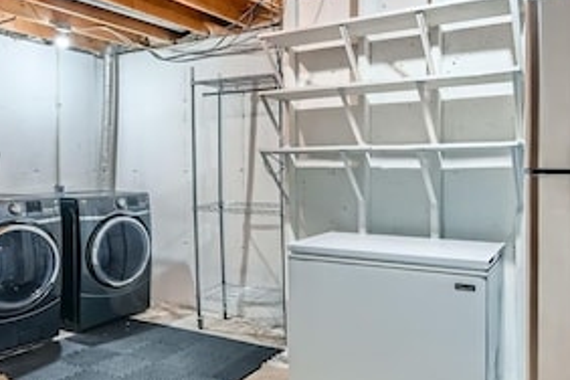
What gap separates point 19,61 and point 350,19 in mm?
2815

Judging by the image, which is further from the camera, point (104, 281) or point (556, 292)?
point (104, 281)

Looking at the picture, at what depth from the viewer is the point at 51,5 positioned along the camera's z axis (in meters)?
3.54

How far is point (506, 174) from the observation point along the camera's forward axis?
2648mm

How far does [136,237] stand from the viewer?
4.03m

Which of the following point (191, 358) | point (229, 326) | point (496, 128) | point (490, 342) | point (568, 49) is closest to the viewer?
point (568, 49)

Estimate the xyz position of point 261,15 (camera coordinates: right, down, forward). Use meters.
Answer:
(-0.18, -1.31, 3.95)

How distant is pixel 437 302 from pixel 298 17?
1983 mm

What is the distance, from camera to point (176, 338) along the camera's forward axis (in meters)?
3.65

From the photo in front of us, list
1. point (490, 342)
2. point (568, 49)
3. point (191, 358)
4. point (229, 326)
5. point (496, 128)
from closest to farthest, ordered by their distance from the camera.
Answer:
1. point (568, 49)
2. point (490, 342)
3. point (496, 128)
4. point (191, 358)
5. point (229, 326)

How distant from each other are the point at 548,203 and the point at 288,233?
1.82 metres

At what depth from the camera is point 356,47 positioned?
303cm

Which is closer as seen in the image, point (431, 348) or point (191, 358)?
point (431, 348)

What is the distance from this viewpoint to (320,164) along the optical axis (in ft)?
10.6

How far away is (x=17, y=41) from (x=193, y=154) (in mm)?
1668

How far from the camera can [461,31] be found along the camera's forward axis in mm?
2732

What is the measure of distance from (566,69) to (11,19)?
3.83 metres

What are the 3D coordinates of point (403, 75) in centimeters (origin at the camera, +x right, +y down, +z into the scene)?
(64, -63, 291)

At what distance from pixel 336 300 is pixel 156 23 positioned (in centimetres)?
258

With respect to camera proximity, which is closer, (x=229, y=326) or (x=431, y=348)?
(x=431, y=348)

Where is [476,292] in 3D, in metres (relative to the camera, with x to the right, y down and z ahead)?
(0.77, 0.41, 2.17)

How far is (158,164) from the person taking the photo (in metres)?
4.55

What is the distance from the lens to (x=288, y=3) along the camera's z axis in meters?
3.34
